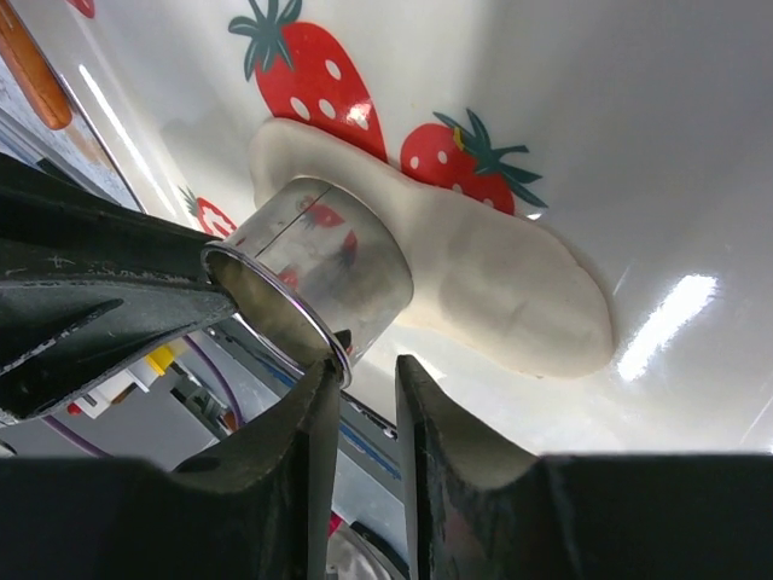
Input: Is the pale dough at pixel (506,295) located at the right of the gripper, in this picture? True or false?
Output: true
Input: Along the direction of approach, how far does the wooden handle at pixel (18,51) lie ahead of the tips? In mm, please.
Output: about 185 mm
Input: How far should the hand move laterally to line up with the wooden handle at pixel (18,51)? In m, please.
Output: left: 0.181 m
